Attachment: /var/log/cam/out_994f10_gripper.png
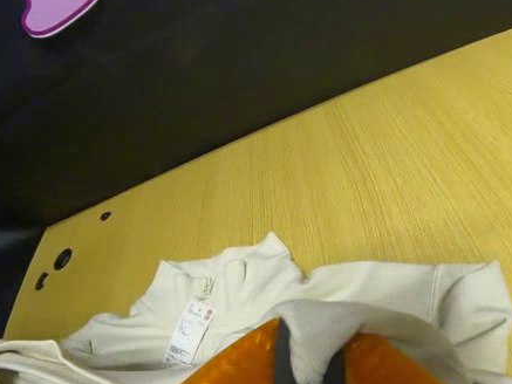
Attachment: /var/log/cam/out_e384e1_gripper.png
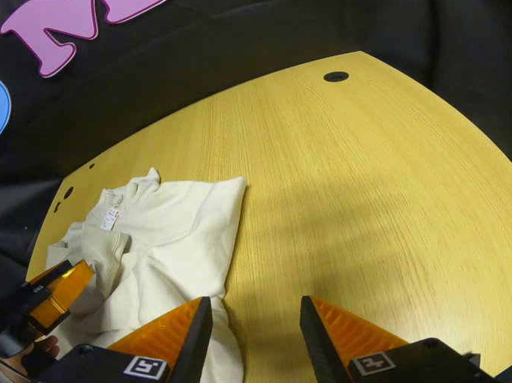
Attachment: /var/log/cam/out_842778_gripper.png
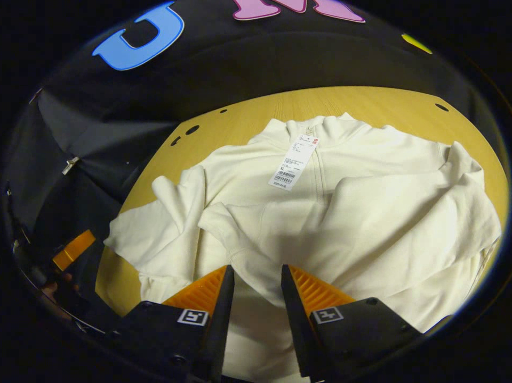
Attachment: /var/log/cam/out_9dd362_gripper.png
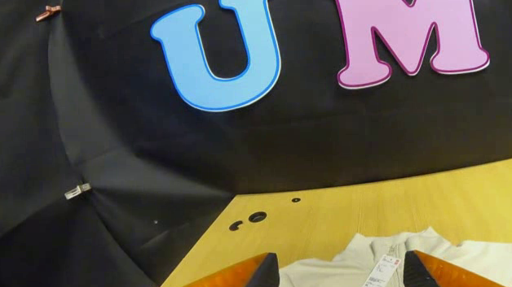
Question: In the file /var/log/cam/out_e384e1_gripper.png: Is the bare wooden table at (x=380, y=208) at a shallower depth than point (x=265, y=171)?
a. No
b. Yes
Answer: b

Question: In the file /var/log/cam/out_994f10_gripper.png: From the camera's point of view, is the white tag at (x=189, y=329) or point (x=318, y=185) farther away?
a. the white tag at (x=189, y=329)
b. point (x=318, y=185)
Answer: b

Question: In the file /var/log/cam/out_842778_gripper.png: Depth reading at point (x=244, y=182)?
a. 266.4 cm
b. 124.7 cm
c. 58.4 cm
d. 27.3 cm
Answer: d

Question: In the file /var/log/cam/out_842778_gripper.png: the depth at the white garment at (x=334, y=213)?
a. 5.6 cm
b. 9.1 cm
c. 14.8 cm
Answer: c

